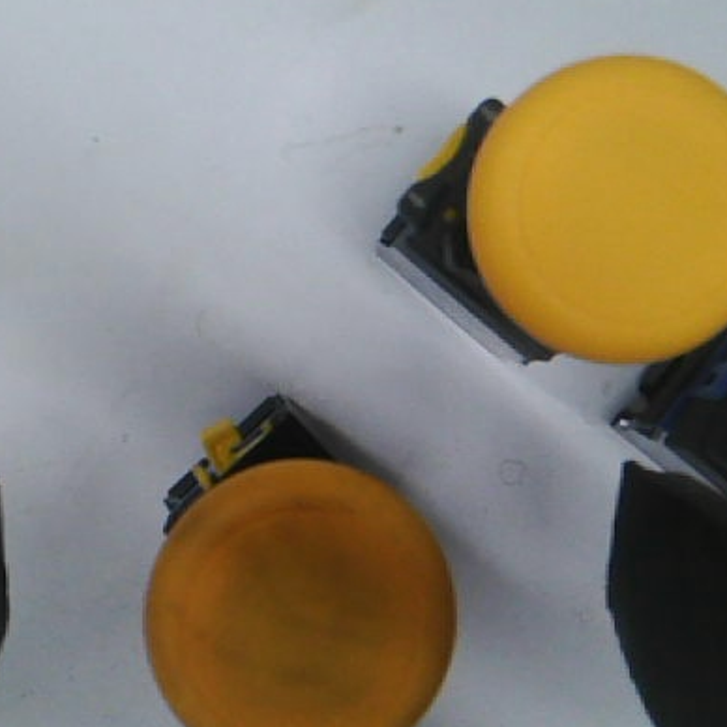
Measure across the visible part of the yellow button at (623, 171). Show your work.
Physical size ~ 3.8 cm
Edges: (623, 57), (623, 360)
Apparent size = 360 - 57 = 303 px
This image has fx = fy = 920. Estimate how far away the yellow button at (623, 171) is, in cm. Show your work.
Distance = focal length * physical size / apparent size = 920 * 3.8 / 303 = 11.5 cm
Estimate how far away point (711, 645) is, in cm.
9.5
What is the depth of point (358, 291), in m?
0.19
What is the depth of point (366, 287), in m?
0.19
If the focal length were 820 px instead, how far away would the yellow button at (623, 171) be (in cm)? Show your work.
Distance = focal length * physical size / apparent size = 820 * 3.8 / 303 = 10.3 cm
